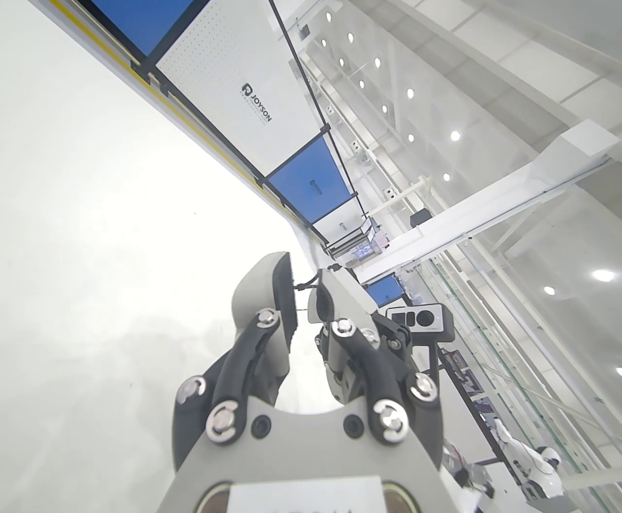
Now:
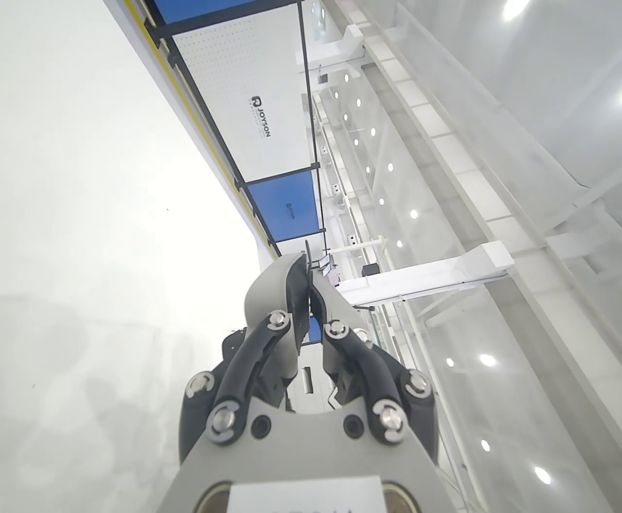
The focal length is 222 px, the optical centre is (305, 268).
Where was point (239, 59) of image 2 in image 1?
[217, 55]
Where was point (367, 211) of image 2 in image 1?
[397, 156]
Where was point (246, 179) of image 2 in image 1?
[264, 174]
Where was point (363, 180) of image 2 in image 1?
[383, 123]
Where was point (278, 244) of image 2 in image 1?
[314, 225]
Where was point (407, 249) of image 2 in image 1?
[458, 179]
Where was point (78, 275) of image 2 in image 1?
[131, 288]
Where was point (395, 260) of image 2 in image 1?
[447, 197]
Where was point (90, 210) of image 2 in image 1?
[122, 229]
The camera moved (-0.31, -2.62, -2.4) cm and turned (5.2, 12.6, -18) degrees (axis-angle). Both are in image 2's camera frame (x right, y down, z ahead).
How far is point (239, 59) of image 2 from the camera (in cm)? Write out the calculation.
Match in image 1: (217, 55)
Lens distortion: small
Corrected for the turn = (217, 55) rotated by (-5.2, -12.6, 18) degrees = (236, 53)
Parallax in y = 53 - 59 = -6 px, too small to triangulate
Estimated depth ~ 161.1 cm
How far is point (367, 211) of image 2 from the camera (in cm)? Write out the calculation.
Match in image 1: (397, 156)
Lens distortion: small
Corrected for the turn = (397, 156) rotated by (-5.2, -12.6, 18) degrees = (366, 210)
Parallax in x = 366 - 367 = -1 px, too small to triangulate
Estimated depth ~ 564.6 cm
